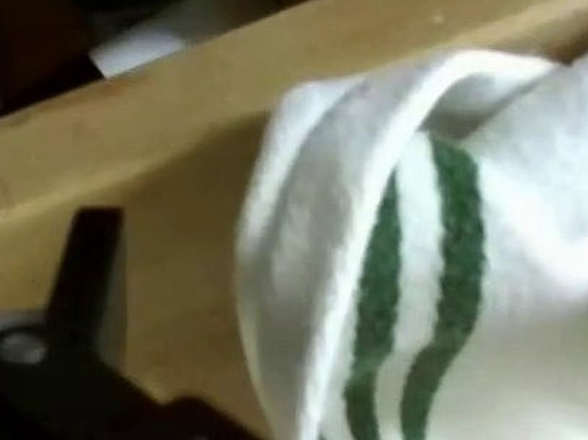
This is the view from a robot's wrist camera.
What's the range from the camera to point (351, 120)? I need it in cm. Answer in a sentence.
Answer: Measured from the camera, point (351, 120) is 15.7 cm away.
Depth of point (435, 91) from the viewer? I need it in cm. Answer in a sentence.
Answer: Point (435, 91) appears at a camera distance of 15.9 cm.
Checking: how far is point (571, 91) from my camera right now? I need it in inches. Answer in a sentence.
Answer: In this image, the depth of point (571, 91) is roughly 6.7 in.
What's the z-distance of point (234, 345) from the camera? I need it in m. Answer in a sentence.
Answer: Point (234, 345) sits 0.229 m from the camera.
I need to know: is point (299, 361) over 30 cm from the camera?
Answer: No.
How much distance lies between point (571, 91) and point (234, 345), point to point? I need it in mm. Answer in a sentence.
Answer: The segment joining point (571, 91) and point (234, 345) has a length of 95 mm.
